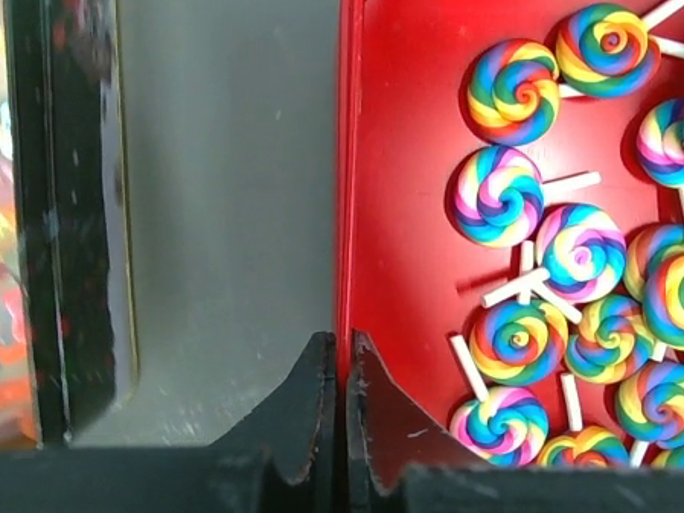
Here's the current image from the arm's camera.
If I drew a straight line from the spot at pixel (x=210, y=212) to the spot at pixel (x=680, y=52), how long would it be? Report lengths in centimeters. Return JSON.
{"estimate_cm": 13.9}

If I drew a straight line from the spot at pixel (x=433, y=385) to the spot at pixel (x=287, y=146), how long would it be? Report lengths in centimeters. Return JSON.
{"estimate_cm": 8.4}

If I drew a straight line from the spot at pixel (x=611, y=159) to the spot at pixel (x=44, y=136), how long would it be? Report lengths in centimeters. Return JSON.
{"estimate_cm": 14.7}

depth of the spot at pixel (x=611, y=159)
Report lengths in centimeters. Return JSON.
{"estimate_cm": 16.9}

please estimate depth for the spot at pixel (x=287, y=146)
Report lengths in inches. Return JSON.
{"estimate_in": 7.1}

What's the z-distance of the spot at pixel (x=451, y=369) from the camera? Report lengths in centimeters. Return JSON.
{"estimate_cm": 17.6}

